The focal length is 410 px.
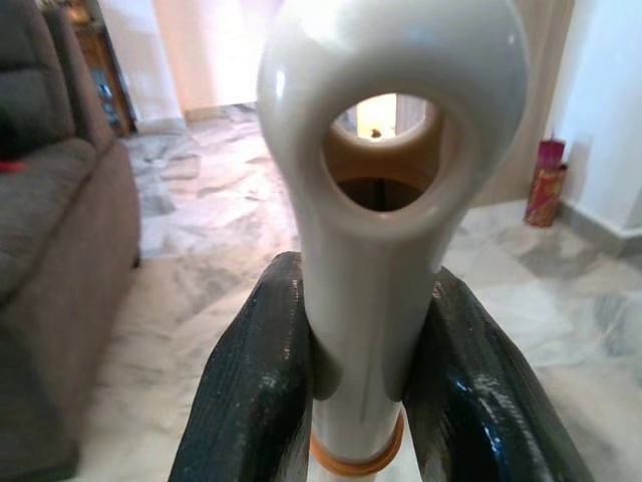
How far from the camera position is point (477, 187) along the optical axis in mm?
61

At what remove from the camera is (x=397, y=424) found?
94mm

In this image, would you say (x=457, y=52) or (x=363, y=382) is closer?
(x=457, y=52)

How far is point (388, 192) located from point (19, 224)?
3.093ft

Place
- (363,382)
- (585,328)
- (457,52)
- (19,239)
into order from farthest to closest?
(585,328) > (19,239) > (363,382) > (457,52)

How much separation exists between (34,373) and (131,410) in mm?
239

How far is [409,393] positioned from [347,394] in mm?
12

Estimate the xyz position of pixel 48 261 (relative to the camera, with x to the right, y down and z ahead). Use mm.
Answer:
(-548, 47, 809)

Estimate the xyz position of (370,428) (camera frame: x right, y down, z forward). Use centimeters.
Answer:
(1.0, 4.0, 8.6)

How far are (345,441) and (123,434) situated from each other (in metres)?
1.002

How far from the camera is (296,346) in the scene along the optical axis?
64mm

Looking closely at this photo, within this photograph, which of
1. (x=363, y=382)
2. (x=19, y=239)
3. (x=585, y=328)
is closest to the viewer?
(x=363, y=382)

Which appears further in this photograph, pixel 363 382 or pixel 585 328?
pixel 585 328

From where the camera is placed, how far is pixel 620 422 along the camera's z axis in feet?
2.767

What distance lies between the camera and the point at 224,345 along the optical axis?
73mm

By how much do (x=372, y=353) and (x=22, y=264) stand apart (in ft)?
3.049

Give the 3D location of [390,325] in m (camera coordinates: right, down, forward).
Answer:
(0.010, 0.013, 0.062)

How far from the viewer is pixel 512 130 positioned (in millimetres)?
63

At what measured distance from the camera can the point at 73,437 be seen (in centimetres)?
82.0

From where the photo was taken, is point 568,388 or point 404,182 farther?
point 568,388

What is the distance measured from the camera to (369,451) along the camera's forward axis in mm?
94

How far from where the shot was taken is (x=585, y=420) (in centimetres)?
85.1

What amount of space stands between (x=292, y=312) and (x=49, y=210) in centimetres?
93.8
